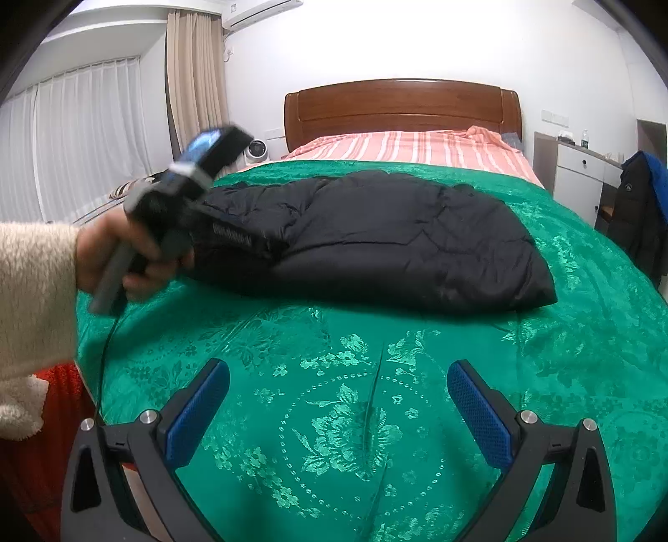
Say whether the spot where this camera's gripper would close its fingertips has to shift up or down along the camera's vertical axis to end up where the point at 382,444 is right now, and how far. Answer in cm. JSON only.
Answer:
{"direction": "down", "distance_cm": 7.7}

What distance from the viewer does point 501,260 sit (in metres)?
0.230

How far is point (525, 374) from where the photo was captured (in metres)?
0.172

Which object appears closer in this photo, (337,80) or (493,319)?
(493,319)

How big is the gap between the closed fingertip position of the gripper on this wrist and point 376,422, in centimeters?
8.2

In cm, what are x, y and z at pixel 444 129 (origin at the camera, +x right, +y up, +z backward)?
(75.8, 108.7, -142.2)

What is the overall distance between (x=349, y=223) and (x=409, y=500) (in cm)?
26.9

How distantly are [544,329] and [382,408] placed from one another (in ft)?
0.615

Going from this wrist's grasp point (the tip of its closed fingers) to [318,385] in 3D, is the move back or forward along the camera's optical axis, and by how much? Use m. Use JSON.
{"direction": "forward", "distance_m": 0.071}

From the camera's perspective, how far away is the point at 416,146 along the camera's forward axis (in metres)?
1.272

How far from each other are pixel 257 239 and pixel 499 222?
279mm

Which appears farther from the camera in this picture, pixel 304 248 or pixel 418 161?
pixel 418 161

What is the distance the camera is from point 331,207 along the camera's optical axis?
1.000ft

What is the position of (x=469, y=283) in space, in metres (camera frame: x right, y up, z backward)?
(0.126, 0.002, -0.216)

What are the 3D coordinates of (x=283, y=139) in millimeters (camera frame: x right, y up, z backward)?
(-469, 1308, -1990)

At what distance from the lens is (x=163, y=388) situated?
194mm

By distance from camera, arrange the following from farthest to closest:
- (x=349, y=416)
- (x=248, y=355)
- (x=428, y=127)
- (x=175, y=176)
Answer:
(x=428, y=127)
(x=248, y=355)
(x=349, y=416)
(x=175, y=176)

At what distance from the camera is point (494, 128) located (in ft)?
4.153

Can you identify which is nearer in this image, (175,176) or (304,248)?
(175,176)

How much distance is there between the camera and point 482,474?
119mm

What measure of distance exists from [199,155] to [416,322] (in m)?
0.238

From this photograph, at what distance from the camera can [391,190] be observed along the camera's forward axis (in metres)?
0.306

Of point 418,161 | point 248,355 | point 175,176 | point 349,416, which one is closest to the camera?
point 175,176

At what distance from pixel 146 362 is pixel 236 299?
0.447ft

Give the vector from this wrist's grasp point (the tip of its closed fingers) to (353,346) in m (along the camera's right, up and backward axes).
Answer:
(0.015, -0.019, -0.100)

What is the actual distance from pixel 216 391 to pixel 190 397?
0.018 m

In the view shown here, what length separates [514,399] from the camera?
6.22 inches
